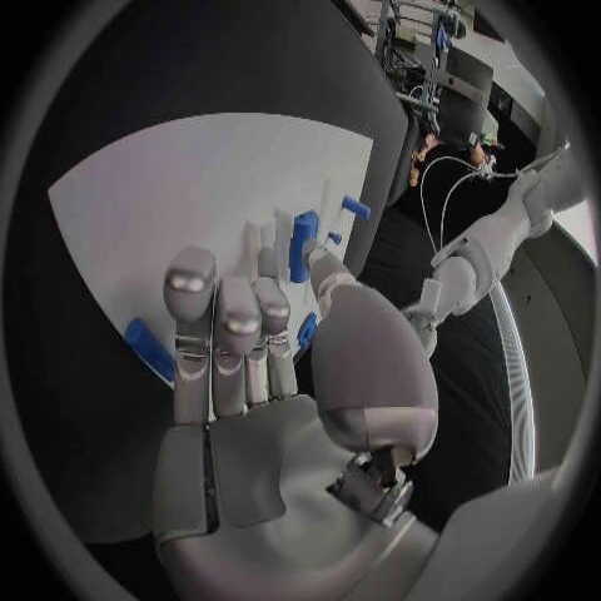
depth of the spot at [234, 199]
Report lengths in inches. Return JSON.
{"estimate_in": 4.4}

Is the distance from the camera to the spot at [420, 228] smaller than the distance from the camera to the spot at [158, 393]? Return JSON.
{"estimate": false}

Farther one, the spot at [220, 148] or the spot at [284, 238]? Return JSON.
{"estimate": "spot at [284, 238]"}

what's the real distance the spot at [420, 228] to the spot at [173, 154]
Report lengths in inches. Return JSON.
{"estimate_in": 116.0}

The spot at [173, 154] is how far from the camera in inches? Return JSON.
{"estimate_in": 2.5}

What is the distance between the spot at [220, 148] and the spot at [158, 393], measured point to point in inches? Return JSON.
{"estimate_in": 7.0}

